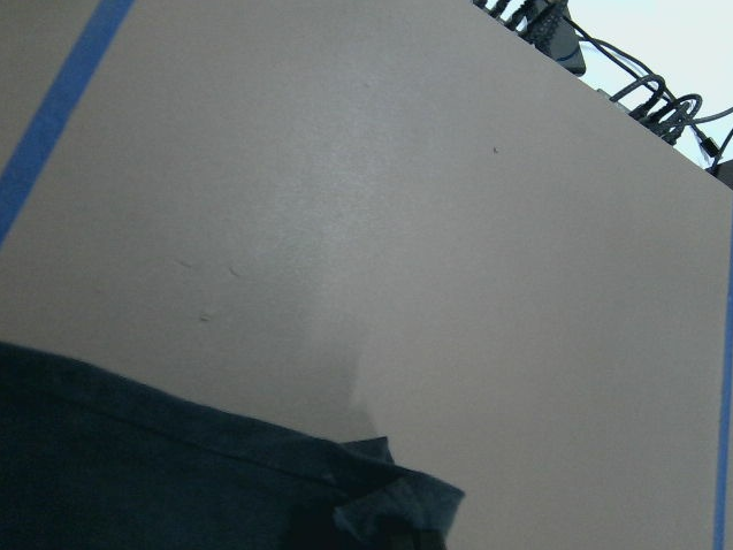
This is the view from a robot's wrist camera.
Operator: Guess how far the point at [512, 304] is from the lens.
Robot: approx. 27.1 cm
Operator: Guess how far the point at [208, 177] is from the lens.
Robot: approx. 20.9 cm
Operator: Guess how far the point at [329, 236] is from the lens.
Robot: approx. 22.9 cm
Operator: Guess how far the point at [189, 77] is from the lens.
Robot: approx. 21.3 cm
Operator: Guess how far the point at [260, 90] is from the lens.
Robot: approx. 22.7 cm
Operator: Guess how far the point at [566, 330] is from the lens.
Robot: approx. 28.5 cm
